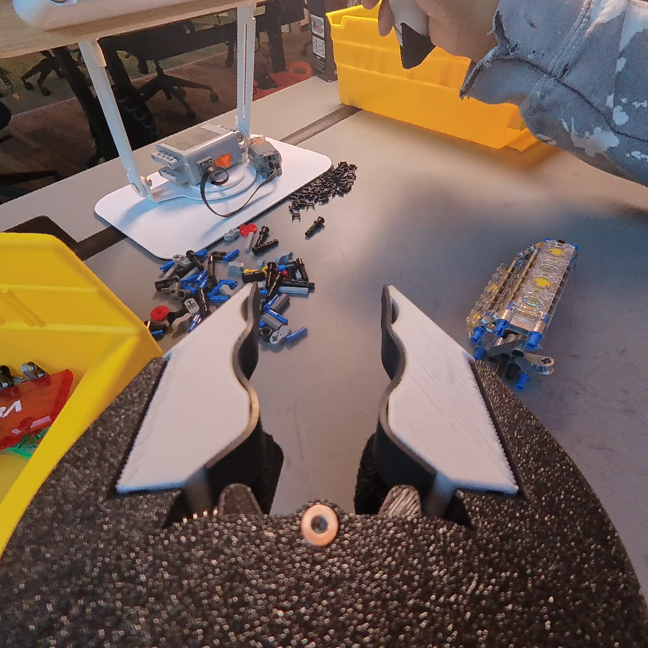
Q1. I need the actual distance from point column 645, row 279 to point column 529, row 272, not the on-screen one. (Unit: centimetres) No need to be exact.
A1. I get 12 cm.

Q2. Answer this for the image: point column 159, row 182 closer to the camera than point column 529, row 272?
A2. no

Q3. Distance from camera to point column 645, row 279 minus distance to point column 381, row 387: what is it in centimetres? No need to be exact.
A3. By about 4 cm.

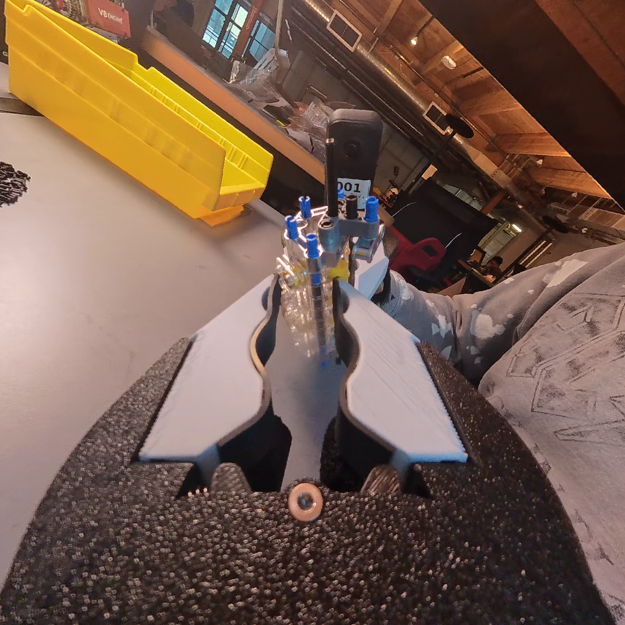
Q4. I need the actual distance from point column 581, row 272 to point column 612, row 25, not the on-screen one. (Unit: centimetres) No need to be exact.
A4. I get 452 cm.

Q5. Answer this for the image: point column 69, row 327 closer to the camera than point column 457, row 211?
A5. yes

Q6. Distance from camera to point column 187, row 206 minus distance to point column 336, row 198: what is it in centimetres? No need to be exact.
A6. By about 26 cm.

